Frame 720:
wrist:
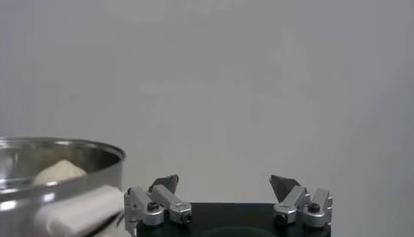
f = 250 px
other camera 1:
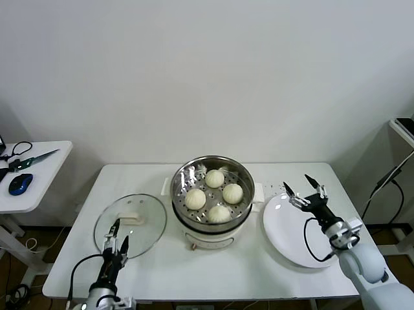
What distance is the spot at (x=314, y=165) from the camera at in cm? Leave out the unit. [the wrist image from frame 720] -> 46.9
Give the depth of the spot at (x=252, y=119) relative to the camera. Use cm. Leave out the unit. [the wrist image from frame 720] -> 51.5
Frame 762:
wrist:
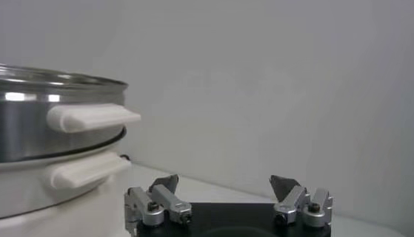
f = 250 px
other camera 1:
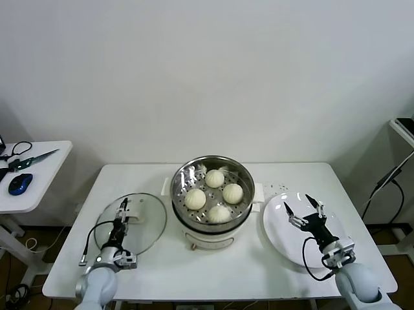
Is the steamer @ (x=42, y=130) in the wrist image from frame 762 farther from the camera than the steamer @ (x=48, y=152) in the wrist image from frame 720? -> nope
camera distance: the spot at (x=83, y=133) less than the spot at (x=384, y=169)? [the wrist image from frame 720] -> nope
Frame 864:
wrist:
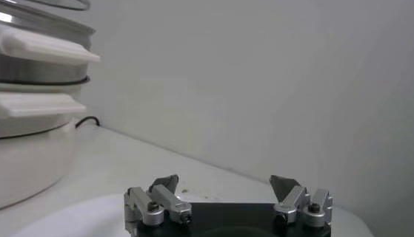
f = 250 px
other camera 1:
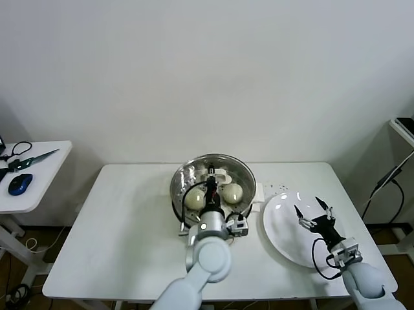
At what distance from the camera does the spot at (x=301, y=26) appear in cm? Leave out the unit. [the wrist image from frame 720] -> 47.3
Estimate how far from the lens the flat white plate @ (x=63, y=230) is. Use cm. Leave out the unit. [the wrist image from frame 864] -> 23.2
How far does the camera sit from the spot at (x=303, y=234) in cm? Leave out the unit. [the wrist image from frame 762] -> 13.5
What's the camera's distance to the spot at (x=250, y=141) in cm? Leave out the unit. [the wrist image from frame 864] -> 52.9
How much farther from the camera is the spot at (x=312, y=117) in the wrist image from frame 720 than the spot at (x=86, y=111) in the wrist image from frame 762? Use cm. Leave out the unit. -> 22.3
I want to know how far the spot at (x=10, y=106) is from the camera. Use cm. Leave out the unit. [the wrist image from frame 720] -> 79.1
